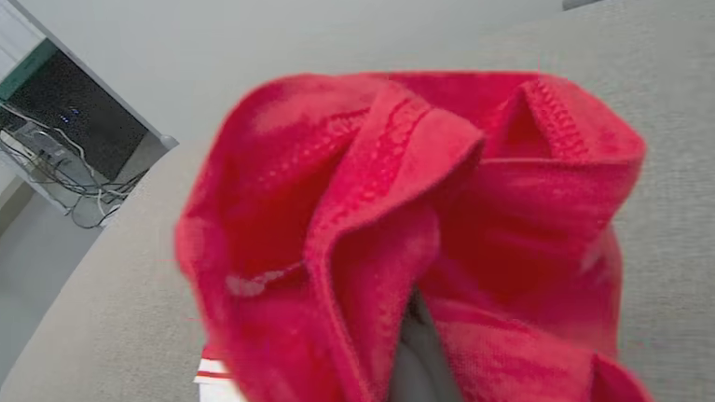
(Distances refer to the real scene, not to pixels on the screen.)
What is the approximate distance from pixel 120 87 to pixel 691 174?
3.353 ft

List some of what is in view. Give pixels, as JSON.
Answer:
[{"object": "red cloth", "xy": [414, 214]}]

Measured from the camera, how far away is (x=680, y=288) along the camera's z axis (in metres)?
0.20

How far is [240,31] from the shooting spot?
794 millimetres

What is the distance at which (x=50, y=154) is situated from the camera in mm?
1442

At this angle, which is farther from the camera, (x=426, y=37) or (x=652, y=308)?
(x=426, y=37)

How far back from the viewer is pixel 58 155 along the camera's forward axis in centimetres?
145.8

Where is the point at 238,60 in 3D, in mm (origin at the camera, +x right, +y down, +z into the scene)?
(-223, -261, 838)

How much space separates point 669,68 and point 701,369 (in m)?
0.20

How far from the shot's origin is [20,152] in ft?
4.65

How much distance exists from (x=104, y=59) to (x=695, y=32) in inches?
38.89

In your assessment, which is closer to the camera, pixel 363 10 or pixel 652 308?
pixel 652 308

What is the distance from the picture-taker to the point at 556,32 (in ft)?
1.30

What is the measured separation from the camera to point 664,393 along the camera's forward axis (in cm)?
18.4

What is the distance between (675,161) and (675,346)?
0.335 feet

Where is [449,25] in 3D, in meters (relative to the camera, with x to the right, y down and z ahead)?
(0.138, -0.264, 0.679)

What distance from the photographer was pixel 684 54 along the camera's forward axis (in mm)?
290

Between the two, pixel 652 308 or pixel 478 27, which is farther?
pixel 478 27
